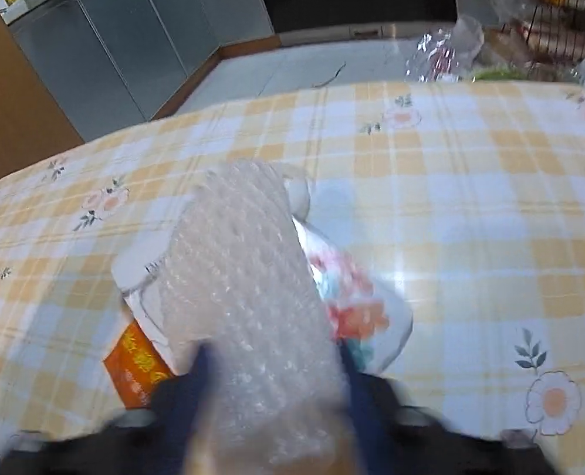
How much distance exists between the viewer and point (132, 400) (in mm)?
167

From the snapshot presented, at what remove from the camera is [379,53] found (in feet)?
4.658

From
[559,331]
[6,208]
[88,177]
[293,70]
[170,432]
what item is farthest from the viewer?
[293,70]

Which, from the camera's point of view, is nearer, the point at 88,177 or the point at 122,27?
the point at 88,177

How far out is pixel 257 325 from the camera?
0.353 feet

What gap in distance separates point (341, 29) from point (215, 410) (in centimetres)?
182.4

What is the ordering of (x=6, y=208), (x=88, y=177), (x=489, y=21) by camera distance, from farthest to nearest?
(x=489, y=21)
(x=6, y=208)
(x=88, y=177)

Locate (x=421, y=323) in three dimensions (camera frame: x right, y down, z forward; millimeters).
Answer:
(62, 41, 163)

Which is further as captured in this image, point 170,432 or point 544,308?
point 544,308

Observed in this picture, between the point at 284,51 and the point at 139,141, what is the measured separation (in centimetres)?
155.4

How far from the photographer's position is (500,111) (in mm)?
247

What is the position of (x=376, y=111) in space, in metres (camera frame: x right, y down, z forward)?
(0.069, -0.104, 0.280)

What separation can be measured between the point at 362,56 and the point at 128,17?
993 millimetres

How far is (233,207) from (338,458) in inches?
4.44

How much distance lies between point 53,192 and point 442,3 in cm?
168.4

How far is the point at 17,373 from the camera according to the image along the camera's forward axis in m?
0.203

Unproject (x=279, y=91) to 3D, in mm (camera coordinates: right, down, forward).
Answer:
(-49, -591, 1381)

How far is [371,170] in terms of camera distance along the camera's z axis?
9.32 inches

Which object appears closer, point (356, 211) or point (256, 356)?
point (256, 356)

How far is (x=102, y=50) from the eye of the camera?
1.050 meters

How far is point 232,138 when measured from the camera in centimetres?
30.8

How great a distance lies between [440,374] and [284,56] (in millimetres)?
1756

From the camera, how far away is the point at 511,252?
6.75 inches
